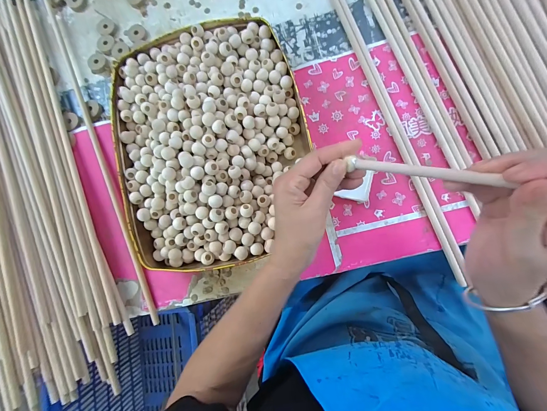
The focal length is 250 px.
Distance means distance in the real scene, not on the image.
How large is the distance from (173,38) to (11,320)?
0.513 meters

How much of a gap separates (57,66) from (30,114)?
0.369 feet

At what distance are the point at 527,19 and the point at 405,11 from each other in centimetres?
17.5

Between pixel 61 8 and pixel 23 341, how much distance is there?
1.990 ft

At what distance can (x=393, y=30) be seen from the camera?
1.390ft

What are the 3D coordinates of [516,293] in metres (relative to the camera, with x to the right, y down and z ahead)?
(0.209, 0.075, 0.217)

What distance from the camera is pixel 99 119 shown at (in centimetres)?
46.5

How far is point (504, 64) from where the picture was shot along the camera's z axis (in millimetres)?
385

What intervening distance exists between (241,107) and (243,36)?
11.4cm

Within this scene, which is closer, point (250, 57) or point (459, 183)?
point (459, 183)

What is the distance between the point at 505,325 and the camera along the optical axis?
243 mm

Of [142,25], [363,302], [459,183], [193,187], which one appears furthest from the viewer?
[142,25]

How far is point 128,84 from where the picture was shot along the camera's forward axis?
410 millimetres

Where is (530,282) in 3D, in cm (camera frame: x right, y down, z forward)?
(21.4, 6.4, 21.0)

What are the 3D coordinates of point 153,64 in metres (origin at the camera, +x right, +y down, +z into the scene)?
(-0.193, -0.227, 0.409)

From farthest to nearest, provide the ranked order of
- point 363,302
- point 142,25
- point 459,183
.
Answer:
point 142,25
point 363,302
point 459,183

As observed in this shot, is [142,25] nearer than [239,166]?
No

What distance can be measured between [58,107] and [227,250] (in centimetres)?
42.5

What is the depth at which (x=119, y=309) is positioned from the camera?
41.1 cm

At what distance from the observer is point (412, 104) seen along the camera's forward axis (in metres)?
0.413

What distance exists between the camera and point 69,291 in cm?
40.5

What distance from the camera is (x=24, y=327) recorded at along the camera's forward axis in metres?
0.388
